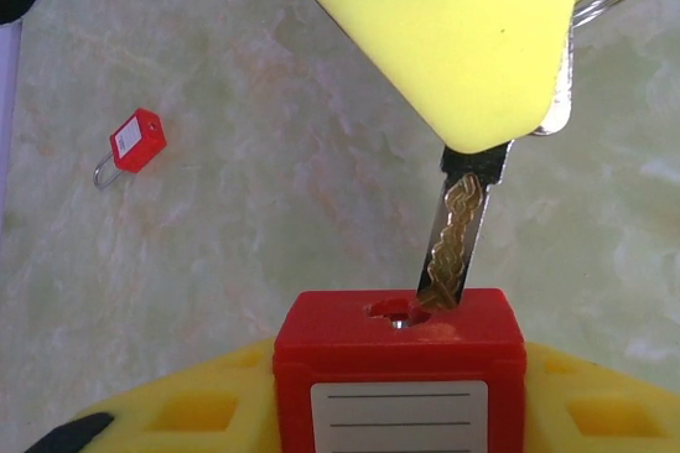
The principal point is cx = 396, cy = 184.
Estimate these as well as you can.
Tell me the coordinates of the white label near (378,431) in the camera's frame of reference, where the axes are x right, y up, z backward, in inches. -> (-0.1, -1.5, -2.9)
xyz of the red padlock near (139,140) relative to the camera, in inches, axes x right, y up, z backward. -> (-8.9, 1.5, -16.8)
